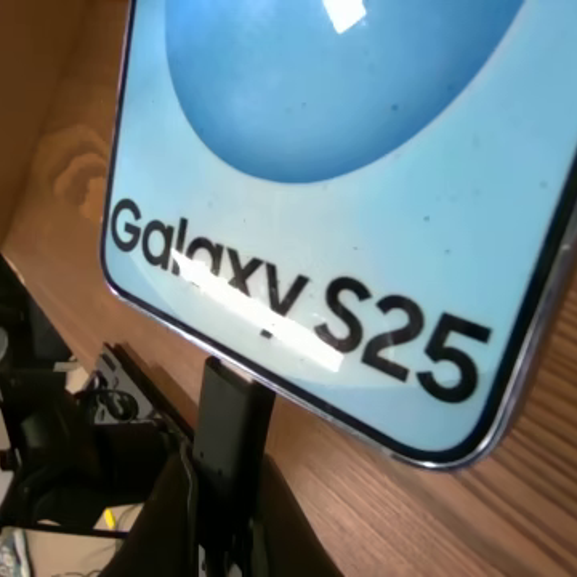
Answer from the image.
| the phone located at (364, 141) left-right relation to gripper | Right |
